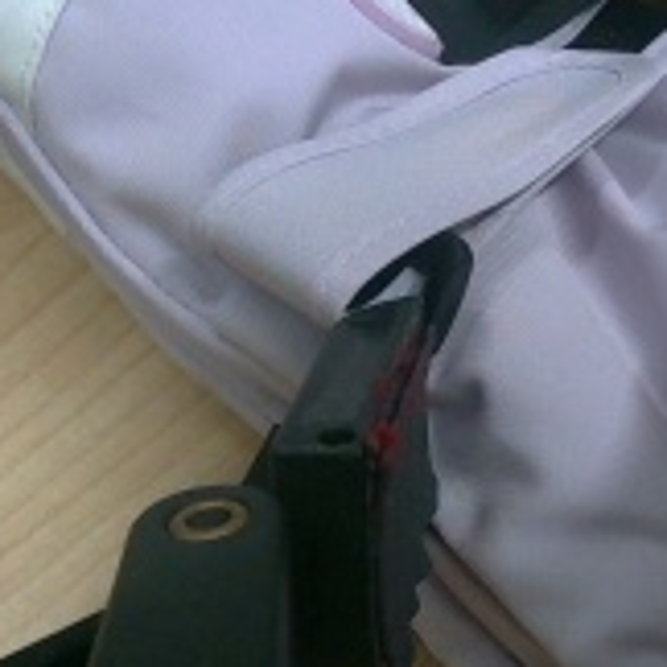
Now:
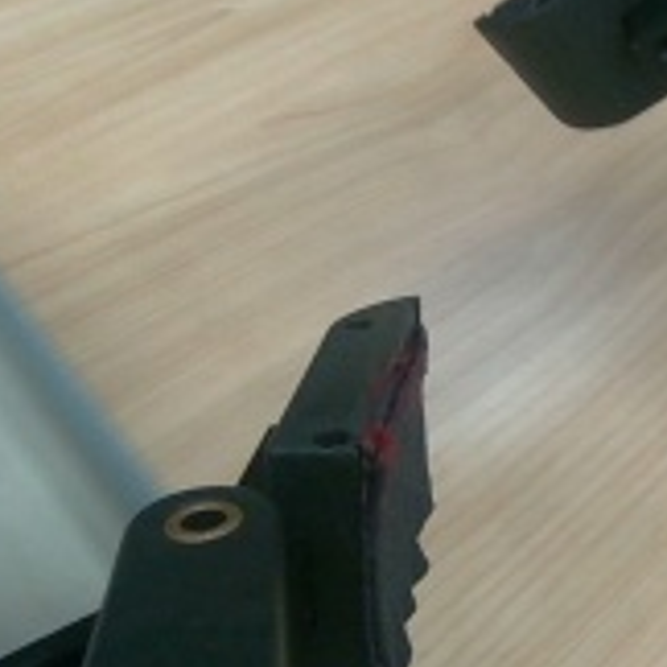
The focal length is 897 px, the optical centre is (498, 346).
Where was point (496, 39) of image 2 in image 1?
moved
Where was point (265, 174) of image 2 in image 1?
out of view
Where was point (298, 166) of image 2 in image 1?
out of view
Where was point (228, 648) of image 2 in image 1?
on the gripper
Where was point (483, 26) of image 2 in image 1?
moved
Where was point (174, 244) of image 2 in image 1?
out of view
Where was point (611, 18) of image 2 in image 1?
moved
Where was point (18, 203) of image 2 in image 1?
out of view
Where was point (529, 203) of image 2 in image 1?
out of view
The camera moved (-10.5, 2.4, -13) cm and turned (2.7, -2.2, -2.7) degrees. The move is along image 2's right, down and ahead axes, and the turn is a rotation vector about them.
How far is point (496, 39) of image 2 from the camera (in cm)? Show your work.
In image 1: it moved, so can't triangulate
Estimated depth ≈ 12.6 cm
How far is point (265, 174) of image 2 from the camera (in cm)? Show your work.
In image 1: out of view, so can't triangulate
Estimated depth ≈ 29.1 cm
